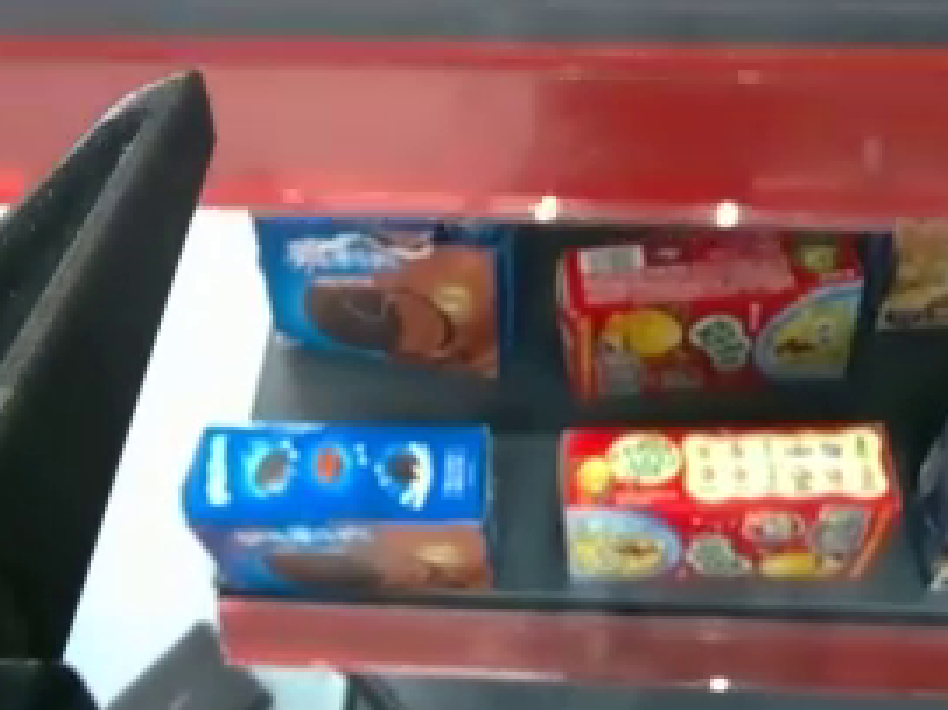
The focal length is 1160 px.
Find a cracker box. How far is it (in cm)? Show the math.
Pixel: (690, 501)
Edge pixels: (565, 506), (897, 502)
Size in pixels = √((897 − 565)² + (506 − 502)²) = 332 px
True size ≈ 14.6 cm
Depth = focal length × true size / size in pixels = 1160 × 14.6 / 332 = 51.0 cm
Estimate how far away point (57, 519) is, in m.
0.092
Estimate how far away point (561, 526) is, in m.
0.569
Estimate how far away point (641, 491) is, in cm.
51.6
